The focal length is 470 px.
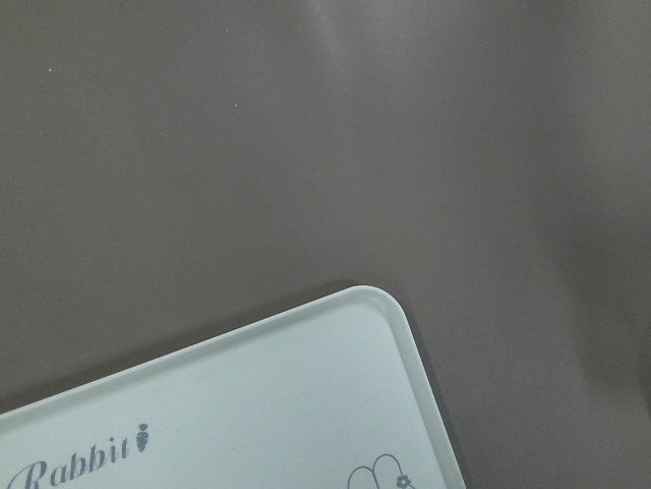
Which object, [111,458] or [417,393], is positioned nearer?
[111,458]

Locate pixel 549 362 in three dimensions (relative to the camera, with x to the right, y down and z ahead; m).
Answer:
(0.184, 0.094, 0.389)

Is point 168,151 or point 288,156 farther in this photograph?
point 288,156

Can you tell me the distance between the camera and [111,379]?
11.71 inches

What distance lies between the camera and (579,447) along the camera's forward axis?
1.269 feet

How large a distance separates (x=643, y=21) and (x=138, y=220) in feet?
1.670

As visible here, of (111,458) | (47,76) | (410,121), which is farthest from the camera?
(410,121)

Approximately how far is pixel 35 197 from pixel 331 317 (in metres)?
0.213

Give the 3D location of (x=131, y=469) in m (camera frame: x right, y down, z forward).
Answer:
(-0.123, 0.140, 0.298)

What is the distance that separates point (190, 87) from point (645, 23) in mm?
447

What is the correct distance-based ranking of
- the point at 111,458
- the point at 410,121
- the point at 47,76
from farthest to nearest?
the point at 410,121, the point at 47,76, the point at 111,458

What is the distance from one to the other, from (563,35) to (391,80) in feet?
0.609

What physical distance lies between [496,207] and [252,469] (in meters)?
0.275

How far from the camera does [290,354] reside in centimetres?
33.3

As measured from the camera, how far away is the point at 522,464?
14.63 inches

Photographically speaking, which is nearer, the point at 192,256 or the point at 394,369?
the point at 192,256

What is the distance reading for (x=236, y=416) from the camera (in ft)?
1.044

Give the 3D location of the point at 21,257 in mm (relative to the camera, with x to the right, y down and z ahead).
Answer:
(-193, 6, 299)

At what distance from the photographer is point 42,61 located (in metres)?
0.317

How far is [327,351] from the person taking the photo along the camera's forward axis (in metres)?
0.340

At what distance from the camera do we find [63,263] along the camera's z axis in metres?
0.305

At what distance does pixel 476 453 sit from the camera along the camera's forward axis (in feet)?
1.189

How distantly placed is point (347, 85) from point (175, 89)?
0.427 ft
